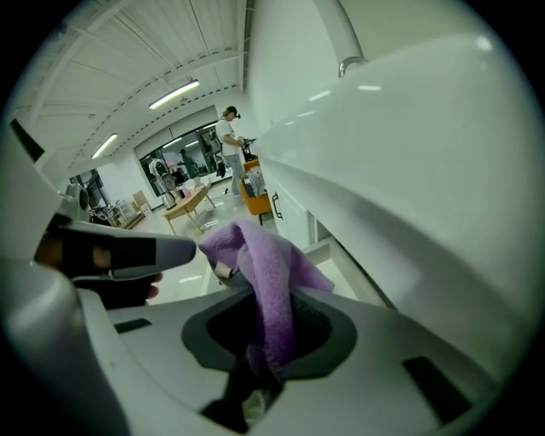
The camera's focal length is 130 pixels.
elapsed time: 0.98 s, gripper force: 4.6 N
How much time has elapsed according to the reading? The elapsed time is 0.98 s.
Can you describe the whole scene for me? A gripper holds a piece of purple fabric near a white cabinet with an open drawer in a bright indoor room. In the background, a person wearing a white top stands near an orange object, and there is a wooden table. The view is through a wide, rounded lens with dark corners.
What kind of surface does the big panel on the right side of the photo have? It has a smooth, glossy white surface with light reflecting off it.
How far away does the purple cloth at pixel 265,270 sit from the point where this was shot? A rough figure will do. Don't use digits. nine centimetres
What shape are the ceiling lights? They are long, straight, narrow strips.
